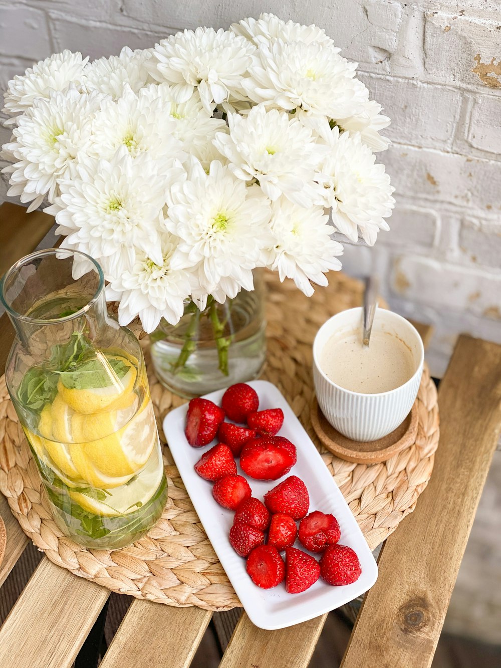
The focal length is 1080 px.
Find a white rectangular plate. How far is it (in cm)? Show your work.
Position in the image: (222, 518)
Endpoints: (206, 396), (326, 611)
Size in pixels = √((326 - 206)² + (611 - 396)²) = 246 px
Physical size ≈ 20.2 cm
Depth = focal length · physical size / size in pixels = 1080 · 20.2 / 246 = 88.7 cm
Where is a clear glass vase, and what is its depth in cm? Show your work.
Position in the image: (212, 345)
Endpoints: (159, 378), (263, 311)
Size in pixels = √((263 - 159)² + (378 - 311)²) = 124 px
Physical size ≈ 11.2 cm
Depth = focal length · physical size / size in pixels = 1080 · 11.2 / 124 = 97.5 cm
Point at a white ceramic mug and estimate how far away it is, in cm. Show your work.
Position in the image: (361, 405)
Endpoints: (360, 439), (378, 308)
Size in pixels = √((378 - 360)² + (439 - 308)²) = 132 px
Physical size ≈ 11.1 cm
Depth = focal length · physical size / size in pixels = 1080 · 11.1 / 132 = 90.8 cm
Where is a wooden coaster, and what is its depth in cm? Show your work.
Position in the image: (367, 446)
Endpoints: (316, 434), (414, 441)
Size in pixels = √((414 - 316)² + (441 - 434)²) = 98 px
Physical size ≈ 8.5 cm
Depth = focal length · physical size / size in pixels = 1080 · 8.5 / 98 = 93.7 cm
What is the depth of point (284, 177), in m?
0.778
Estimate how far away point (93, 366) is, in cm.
80.3
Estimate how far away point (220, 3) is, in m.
0.955
